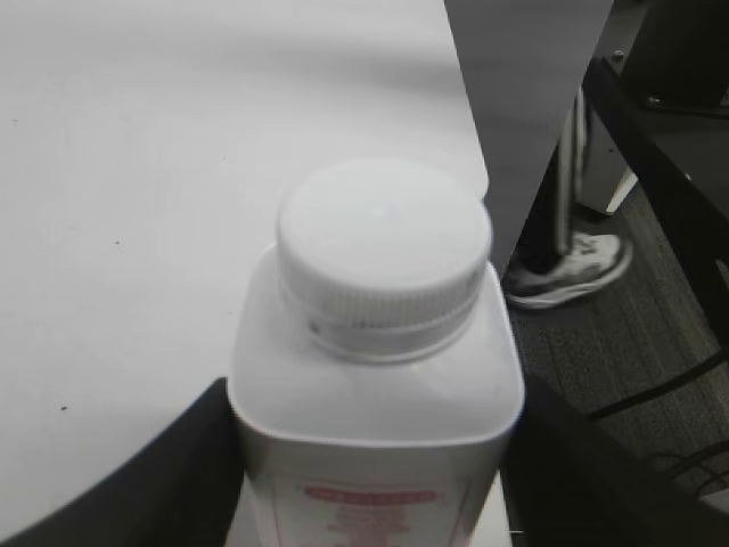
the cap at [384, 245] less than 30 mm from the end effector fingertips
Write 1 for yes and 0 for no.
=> 0
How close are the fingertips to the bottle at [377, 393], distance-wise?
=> ~24 mm
